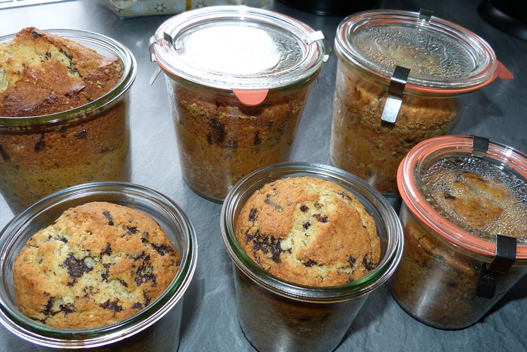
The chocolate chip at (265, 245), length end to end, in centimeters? About 2.3 centimeters
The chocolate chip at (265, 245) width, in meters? About 0.014 meters
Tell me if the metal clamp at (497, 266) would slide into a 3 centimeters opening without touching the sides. Yep
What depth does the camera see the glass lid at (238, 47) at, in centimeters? About 46.0 centimeters
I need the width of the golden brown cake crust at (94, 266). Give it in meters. About 0.087 meters
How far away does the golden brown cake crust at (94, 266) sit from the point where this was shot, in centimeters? About 35.4 centimeters
